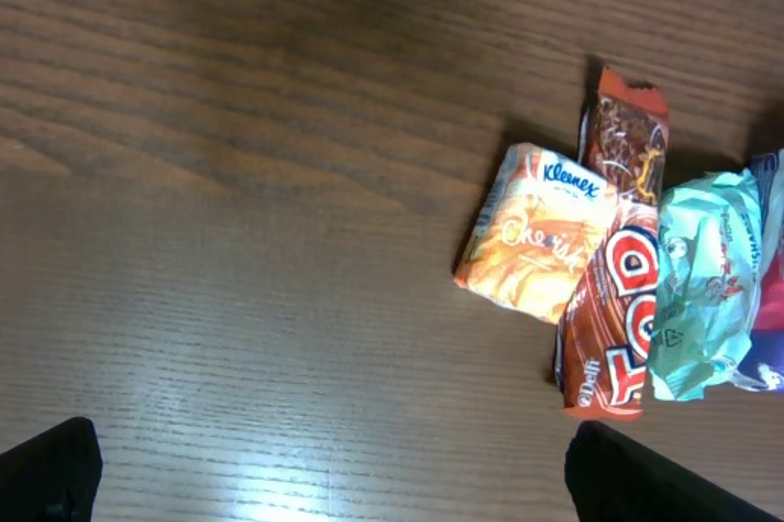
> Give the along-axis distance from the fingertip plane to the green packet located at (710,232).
15.2cm.
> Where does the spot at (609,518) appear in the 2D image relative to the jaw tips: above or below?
Below.
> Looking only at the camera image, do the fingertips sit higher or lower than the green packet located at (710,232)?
Lower.
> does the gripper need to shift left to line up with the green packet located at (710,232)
No.
